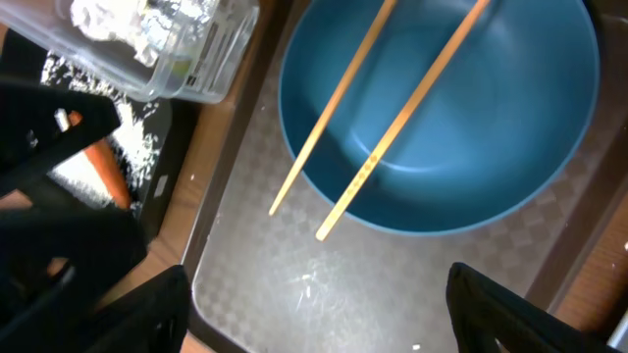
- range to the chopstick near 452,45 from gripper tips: 18.0 cm
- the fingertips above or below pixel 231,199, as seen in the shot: below
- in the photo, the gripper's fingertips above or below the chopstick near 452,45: below
